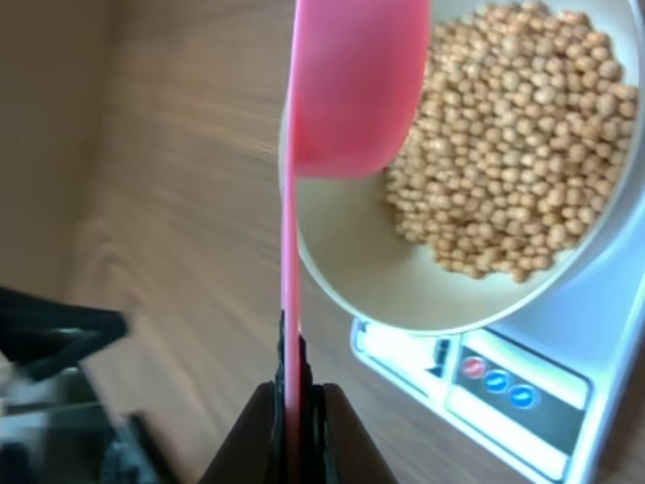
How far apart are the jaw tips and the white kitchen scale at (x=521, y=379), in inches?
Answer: 7.5 in.
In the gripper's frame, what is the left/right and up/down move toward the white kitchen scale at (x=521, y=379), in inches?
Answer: Right 4.1 in; down 4.0 in.
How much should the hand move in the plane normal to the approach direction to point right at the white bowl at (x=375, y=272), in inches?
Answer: Right 1.4 in; down 2.3 in.
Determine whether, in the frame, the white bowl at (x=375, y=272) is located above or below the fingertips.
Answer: Above.
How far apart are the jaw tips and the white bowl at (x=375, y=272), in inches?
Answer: 6.4 in.
